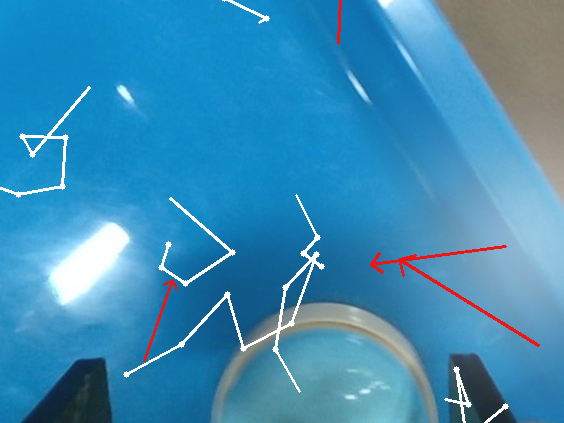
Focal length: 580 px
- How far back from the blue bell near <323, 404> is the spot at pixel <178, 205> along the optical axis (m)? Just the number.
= 0.035
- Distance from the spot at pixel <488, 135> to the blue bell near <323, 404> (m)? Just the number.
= 0.076
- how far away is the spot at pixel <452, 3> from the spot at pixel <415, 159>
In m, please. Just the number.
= 0.047
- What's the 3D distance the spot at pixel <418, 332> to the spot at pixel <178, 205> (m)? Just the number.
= 0.082
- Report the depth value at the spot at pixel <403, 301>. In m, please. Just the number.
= 0.175
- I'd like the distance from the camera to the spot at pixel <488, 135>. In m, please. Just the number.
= 0.136
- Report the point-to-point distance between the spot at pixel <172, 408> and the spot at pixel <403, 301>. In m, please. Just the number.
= 0.079
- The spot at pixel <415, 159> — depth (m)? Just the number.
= 0.167
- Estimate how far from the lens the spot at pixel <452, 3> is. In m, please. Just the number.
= 0.162
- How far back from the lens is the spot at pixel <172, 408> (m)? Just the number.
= 0.187
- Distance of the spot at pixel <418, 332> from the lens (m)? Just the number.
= 0.176
